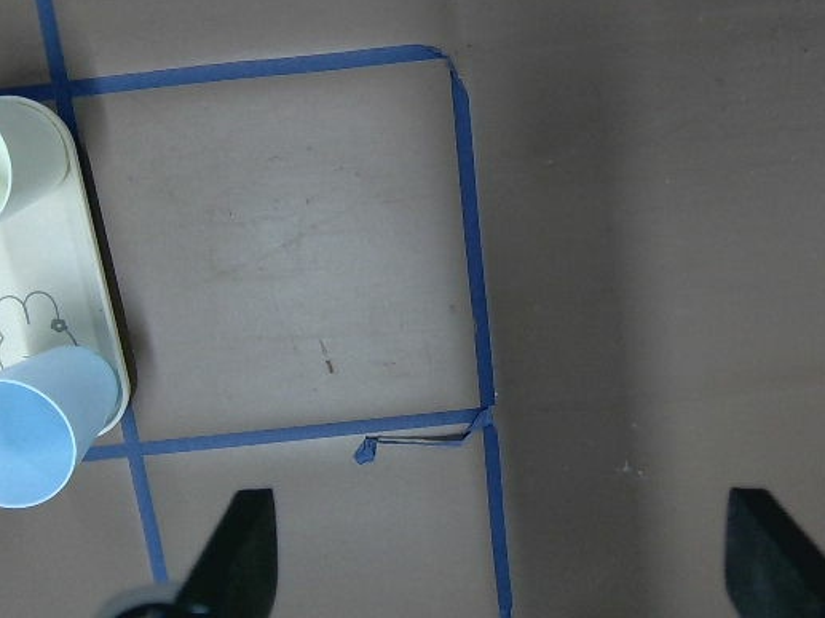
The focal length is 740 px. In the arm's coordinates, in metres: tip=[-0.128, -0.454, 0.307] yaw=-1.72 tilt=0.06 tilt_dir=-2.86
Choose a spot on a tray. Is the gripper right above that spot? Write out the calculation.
Tray: pixel (23, 291)
Where the gripper would land: (462, 247)
Error right in the picture ~ -0.283 m
Error up in the picture ~ -0.023 m
Picture right, in the arm's axes = (cos(yaw), sin(yaw)) = (cos(-1.72), sin(-1.72)) = (-0.149, -0.989)
Picture up, in the arm's axes = (-sin(yaw), cos(yaw)) = (0.989, -0.149)
Move = error right * picture right + error up * picture up = -0.283 * (-0.149, -0.989) + (-0.023) * (0.989, -0.149) = (0.019, 0.283) m
Target = tip + move = (-0.128, -0.454) + (0.019, 0.283) = (-0.109, -0.171) m
Distance to move = sqrt(0.019**2 + 0.283**2) = 0.284 m
Lined up (within 0.02 m)? 0.284 >= 0.02, so no
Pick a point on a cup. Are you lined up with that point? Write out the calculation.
Cup: pixel (16, 430)
Where the gripper would land: (462, 247)
Error right in the picture ~ -0.279 m
Error up in the picture ~ -0.104 m
Picture right, in the arm's axes = (cos(yaw), sin(yaw)) = (cos(-1.72), sin(-1.72)) = (-0.149, -0.989)
Picture up, in the arm's axes = (-sin(yaw), cos(yaw)) = (0.989, -0.149)
Move = error right * picture right + error up * picture up = -0.279 * (-0.149, -0.989) + (-0.104) * (0.989, -0.149) = (-0.061, 0.291) m
Target = tip + move = (-0.128, -0.454) + (-0.061, 0.291) = (-0.189, -0.163) m
Distance to move = sqrt((-0.061)**2 + 0.291**2) = 0.297 m
Lined up (within 0.02 m)? 0.297 >= 0.02, so no
